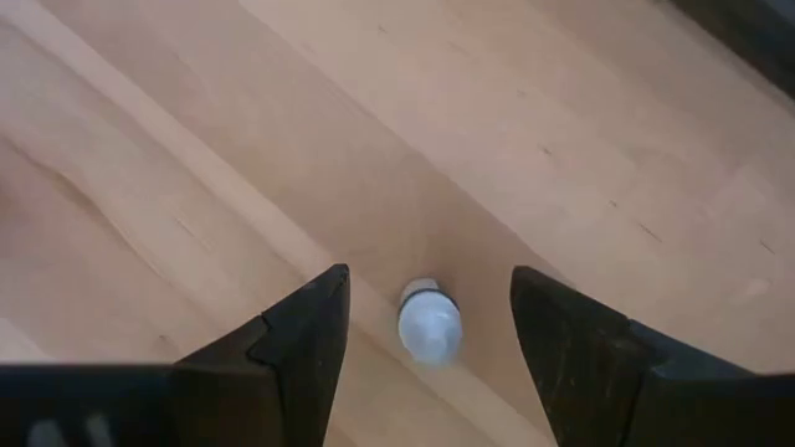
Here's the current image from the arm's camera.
To line the gripper up with the small bottle, it needs to move 0.1 inches left.
In the end effector's frame, the small bottle's up/down displacement from the approach line is 0.1 inches down.
